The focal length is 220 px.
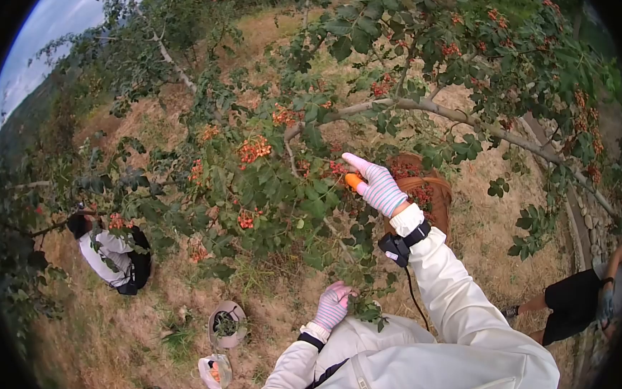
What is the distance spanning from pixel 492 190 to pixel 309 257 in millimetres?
509

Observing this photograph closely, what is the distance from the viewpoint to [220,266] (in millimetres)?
434

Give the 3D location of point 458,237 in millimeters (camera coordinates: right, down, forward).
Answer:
(1144, 337, 1403)

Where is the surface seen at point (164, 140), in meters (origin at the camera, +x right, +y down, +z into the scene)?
(-2.075, -0.763, 2.535)

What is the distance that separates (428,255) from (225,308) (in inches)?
55.26

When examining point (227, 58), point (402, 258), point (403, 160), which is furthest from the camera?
point (227, 58)

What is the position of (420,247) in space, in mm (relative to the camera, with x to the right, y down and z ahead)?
(194, 96, 351)

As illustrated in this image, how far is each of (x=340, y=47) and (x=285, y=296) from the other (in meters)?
1.446

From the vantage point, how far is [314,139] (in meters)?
0.452

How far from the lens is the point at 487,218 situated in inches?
61.92

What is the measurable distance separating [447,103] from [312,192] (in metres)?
3.060

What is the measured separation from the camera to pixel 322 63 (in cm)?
301.0

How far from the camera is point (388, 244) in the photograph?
1.227 ft

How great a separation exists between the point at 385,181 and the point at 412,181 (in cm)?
35.7

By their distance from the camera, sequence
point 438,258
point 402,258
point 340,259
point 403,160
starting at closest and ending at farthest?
1. point 438,258
2. point 402,258
3. point 340,259
4. point 403,160

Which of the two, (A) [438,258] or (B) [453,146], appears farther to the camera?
(B) [453,146]

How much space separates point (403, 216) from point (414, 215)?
0.021 meters

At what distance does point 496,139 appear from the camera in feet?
1.455

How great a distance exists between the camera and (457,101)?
2.518 metres

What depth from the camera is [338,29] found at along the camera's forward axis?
10.52 inches

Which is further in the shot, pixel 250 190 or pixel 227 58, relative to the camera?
pixel 227 58

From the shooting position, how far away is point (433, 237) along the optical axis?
0.340 meters
